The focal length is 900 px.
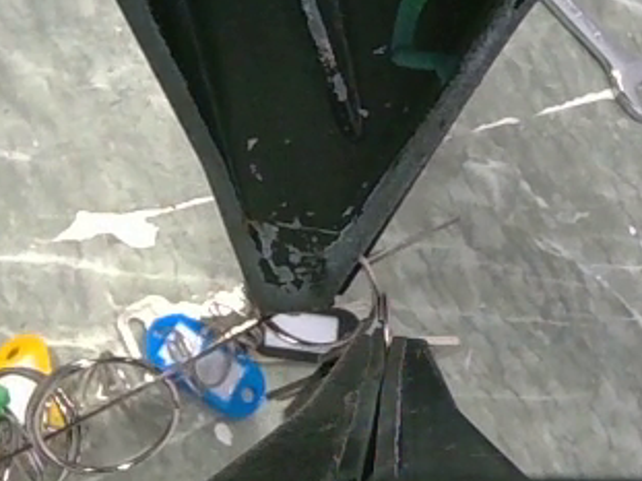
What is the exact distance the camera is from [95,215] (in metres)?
0.330

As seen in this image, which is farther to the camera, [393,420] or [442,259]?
[442,259]

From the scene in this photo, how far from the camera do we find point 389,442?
0.313ft

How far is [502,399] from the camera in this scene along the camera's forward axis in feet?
1.236

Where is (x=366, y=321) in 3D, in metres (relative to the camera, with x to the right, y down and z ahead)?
(0.019, 0.032, 0.356)

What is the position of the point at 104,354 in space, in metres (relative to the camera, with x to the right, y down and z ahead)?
(-0.073, 0.039, 0.319)

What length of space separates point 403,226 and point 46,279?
0.470ft

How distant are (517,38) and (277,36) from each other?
0.331 meters

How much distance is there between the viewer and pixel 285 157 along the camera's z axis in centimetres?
13.5

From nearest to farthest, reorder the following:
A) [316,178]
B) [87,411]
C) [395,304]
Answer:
[316,178] → [87,411] → [395,304]

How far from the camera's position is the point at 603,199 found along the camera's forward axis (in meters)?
0.428

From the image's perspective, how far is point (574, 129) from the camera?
0.431 meters

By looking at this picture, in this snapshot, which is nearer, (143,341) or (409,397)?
(409,397)

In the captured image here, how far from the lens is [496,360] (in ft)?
1.248

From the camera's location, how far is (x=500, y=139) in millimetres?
411

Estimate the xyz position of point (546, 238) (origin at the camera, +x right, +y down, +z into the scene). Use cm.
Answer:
(10.5, -0.1, 40.7)

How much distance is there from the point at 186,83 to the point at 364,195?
0.030 m

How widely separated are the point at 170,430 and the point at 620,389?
208mm

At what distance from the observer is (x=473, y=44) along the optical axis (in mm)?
116

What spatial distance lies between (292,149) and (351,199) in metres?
0.012

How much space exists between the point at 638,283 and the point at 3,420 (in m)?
0.287

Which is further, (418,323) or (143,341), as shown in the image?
(418,323)

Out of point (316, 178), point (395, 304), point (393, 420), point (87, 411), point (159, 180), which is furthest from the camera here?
point (395, 304)
